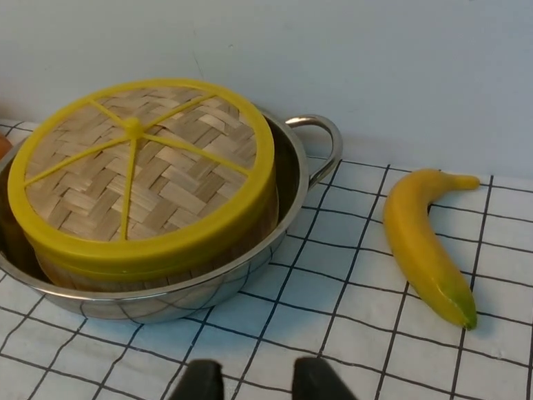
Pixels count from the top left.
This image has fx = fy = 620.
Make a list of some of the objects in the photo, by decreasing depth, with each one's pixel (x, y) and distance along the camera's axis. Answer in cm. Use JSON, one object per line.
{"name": "yellow banana", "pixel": [422, 259], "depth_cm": 48.6}
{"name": "yellow bamboo steamer", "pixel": [152, 183], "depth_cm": 47.8}

